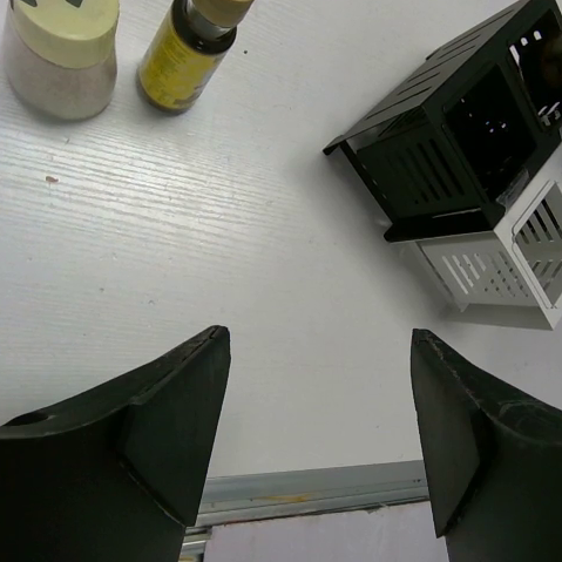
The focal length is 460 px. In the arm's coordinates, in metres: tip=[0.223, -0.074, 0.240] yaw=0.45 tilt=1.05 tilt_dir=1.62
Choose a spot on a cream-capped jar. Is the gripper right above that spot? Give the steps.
Cream-capped jar: at (62, 53)
Where the gripper would land: (157, 317)
Gap right in the image ≈ -0.069 m
Gap up in the image ≈ 0.137 m
Image right, in the arm's axes = (cos(yaw), sin(yaw)) = (cos(0.45), sin(0.45)) = (0.900, 0.435)
Image up, in the arm's axes = (-sin(yaw), cos(yaw)) = (-0.435, 0.900)
Move = gap right × image right + gap up × image up = -0.069 × (0.900, 0.435) + 0.137 × (-0.435, 0.900) = (-0.122, 0.093) m
New position = tip + move = (0.223, -0.074) + (-0.122, 0.093) = (0.101, 0.019) m
Distance to move = √((-0.122)² + 0.093²) = 0.153 m
Lined up (within 0.02 m)? 0.153 ≥ 0.02, so no
